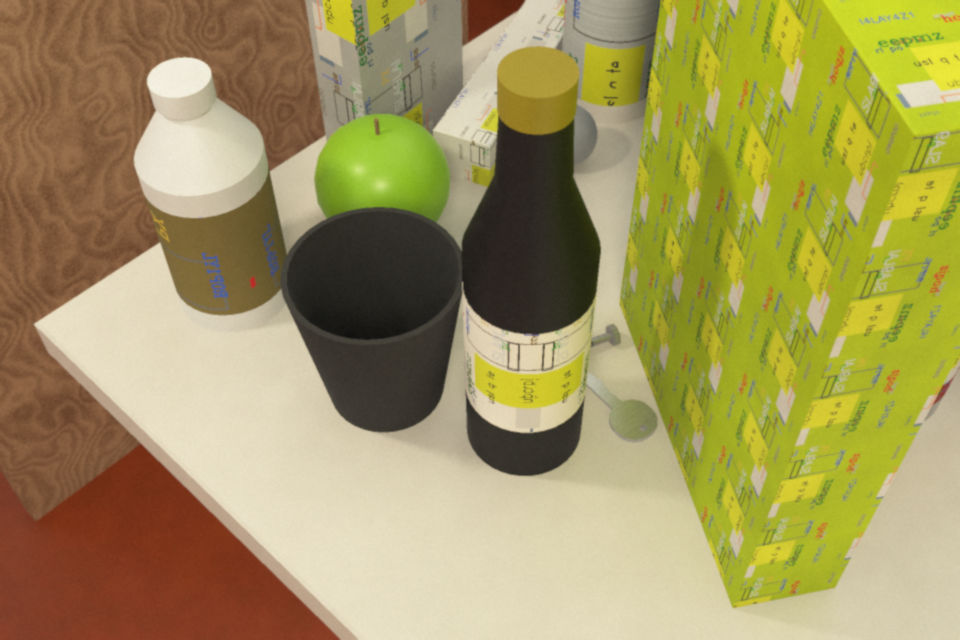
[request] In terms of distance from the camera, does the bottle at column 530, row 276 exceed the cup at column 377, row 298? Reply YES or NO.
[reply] NO.
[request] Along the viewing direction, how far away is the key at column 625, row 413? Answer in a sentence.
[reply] The key at column 625, row 413 is at a depth of 59 centimetres.
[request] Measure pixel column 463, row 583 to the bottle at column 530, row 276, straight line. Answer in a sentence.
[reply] A string stretched from pixel column 463, row 583 to the bottle at column 530, row 276 would measure 16 centimetres.
